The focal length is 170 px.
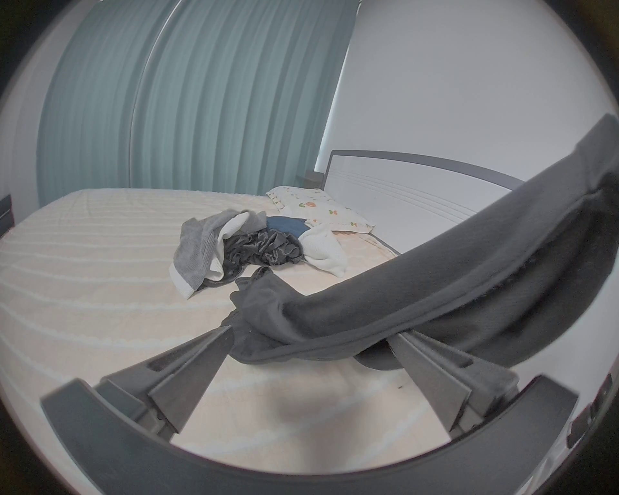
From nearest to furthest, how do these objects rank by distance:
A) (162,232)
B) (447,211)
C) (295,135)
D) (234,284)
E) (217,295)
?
(217,295)
(234,284)
(162,232)
(447,211)
(295,135)

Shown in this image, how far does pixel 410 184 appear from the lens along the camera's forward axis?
24.58 inches

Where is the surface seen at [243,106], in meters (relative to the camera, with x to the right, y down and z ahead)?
(-0.532, -1.151, 1.063)

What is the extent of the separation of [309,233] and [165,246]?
0.413m

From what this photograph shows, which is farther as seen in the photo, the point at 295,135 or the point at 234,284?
the point at 295,135

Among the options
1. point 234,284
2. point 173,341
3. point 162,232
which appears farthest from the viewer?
point 162,232

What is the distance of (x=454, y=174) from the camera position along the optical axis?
450 mm

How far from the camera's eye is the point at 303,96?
118.0 cm

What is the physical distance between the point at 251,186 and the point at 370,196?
3.523 ft

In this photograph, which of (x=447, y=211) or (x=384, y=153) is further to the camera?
(x=384, y=153)

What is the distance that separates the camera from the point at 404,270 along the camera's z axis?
91 mm

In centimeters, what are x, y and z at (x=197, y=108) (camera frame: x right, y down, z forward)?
(-88.9, -110.5, 92.9)

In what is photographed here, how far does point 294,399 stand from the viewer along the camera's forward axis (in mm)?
172

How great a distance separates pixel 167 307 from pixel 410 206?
2.745 ft

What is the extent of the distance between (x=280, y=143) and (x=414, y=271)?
161.3 cm

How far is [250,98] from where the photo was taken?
1.046m

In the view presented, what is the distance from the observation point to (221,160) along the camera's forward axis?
122.1cm

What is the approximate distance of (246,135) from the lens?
119.5 centimetres

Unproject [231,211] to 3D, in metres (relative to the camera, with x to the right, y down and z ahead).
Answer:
(-0.185, -0.087, 0.375)

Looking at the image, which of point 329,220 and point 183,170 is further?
point 183,170

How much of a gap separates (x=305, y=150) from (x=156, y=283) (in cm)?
159.4

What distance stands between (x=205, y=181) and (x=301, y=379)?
1.570 m

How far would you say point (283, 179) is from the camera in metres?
1.552
